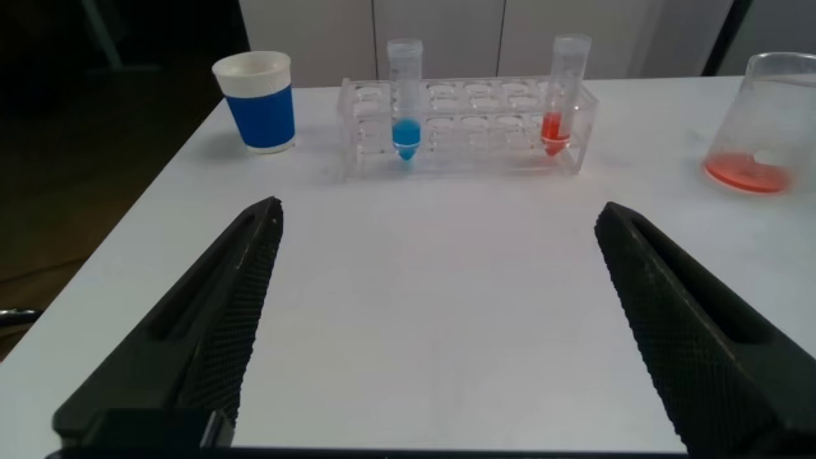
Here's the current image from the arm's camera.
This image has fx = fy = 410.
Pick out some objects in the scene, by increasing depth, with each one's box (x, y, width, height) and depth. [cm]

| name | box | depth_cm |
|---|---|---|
| clear beaker | [704, 52, 112, 142] | 35.4 |
| clear centrifuge tube | [541, 34, 51, 122] | 35.6 |
| clear centrifuge tube | [388, 38, 35, 123] | 35.8 |
| blue paper cup | [212, 51, 83, 102] | 40.5 |

